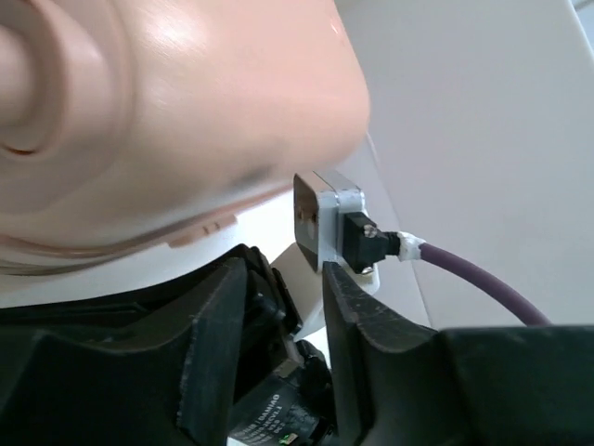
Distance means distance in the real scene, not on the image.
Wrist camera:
Say how far the spot at pixel (144, 335) is from the spot at pixel (317, 208). Answer in a sentence.
Measured in 3D, the distance from the spot at pixel (144, 335) to the spot at pixel (317, 208) is 10.9cm.
Depth check: which is nearer the camera, the spot at pixel (439, 107) or the spot at pixel (574, 109)? Answer in a sentence.
From the camera's viewpoint, the closer of the spot at pixel (439, 107) and the spot at pixel (574, 109) is the spot at pixel (574, 109).
The spot at pixel (485, 40) is how far from the camera? Answer in a sentence.
Looking through the camera, the spot at pixel (485, 40) is about 66.4cm away.
Calculate the distance from the spot at pixel (439, 107) to the spot at pixel (74, 307). Answer in a sentence.
The segment joining the spot at pixel (439, 107) and the spot at pixel (74, 307) has a length of 71.5cm.
